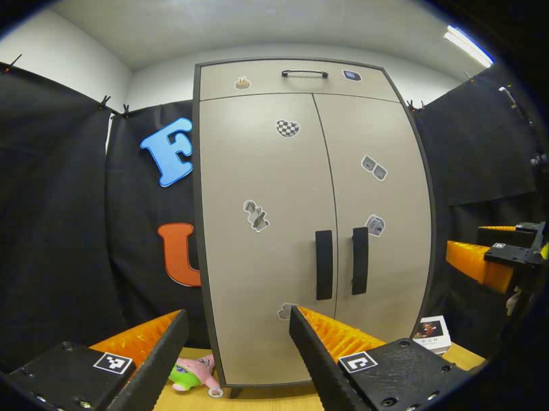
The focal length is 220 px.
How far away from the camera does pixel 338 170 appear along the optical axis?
46.1 centimetres

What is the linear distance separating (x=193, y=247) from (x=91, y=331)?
0.664 m

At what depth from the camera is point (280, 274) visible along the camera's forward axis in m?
0.431

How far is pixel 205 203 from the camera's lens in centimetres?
42.6

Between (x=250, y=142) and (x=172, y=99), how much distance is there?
132.2 cm

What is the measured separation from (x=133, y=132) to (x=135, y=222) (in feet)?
1.830

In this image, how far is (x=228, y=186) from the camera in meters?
0.438

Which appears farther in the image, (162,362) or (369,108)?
(369,108)

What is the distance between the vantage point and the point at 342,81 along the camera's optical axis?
19.94 inches

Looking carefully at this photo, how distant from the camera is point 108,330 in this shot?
1.856 feet

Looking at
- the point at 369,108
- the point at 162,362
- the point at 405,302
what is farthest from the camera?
the point at 369,108

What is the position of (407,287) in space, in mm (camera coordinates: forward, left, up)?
(394, -314, -202)

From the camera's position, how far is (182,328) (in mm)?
113

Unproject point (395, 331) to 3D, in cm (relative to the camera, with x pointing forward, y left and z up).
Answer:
(37.9, -31.5, -33.2)

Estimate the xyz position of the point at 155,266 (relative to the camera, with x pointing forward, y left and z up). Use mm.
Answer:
(849, 541, -321)

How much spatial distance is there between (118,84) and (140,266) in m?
1.646

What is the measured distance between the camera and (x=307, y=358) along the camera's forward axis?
9.4 centimetres

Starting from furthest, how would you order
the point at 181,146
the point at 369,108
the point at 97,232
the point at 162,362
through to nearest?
1. the point at 181,146
2. the point at 97,232
3. the point at 369,108
4. the point at 162,362

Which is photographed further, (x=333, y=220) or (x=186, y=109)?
(x=186, y=109)

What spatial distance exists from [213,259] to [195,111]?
0.395 meters

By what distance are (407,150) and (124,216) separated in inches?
44.18

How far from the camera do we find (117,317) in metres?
0.646

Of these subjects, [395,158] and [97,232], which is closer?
[395,158]
